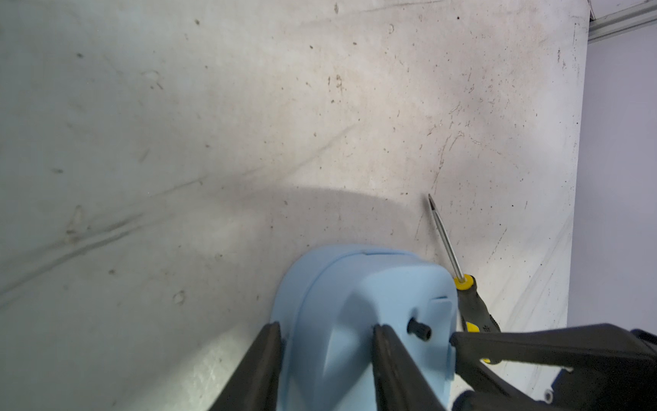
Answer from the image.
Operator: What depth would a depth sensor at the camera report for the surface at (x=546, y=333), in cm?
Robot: 12.3cm.
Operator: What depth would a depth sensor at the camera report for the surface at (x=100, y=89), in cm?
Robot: 7.5cm.
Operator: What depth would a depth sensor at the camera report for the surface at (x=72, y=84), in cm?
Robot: 7.1cm.
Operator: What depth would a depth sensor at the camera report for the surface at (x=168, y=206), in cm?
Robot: 8.8cm.
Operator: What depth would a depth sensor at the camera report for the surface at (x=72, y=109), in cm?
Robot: 7.2cm.
